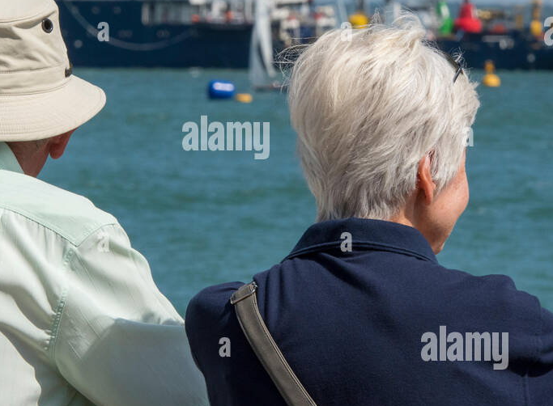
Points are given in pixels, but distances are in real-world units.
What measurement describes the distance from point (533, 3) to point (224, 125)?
33216 mm

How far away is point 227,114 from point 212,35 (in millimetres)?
19091

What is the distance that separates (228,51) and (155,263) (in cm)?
4195

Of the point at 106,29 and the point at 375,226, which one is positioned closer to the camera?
the point at 375,226

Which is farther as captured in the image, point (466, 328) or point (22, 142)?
point (22, 142)

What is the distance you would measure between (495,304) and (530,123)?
4309 cm

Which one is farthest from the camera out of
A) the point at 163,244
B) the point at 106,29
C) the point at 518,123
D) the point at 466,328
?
the point at 106,29

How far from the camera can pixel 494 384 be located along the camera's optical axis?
142cm

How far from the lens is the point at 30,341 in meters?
1.52

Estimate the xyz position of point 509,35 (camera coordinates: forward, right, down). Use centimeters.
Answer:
(6396, 1135, -815)

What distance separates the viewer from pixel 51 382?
1567mm

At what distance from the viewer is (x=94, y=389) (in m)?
1.55

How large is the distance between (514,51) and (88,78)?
68.1ft

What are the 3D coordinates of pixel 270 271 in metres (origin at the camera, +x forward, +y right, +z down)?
(1.50, -0.01, 0.08)

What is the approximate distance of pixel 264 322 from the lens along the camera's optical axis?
4.77ft

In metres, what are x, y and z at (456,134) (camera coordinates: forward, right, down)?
(1.55, 0.21, -0.08)

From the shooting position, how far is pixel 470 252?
21.1 metres

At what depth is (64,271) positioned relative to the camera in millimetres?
1516

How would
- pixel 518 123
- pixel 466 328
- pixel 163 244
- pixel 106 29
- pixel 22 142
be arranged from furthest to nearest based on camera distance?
pixel 106 29 > pixel 518 123 > pixel 163 244 > pixel 22 142 > pixel 466 328

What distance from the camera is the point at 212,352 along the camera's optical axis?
4.95 ft

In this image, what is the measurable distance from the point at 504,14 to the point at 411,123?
6800 centimetres

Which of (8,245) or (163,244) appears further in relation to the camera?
(163,244)

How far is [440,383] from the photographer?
1418 mm
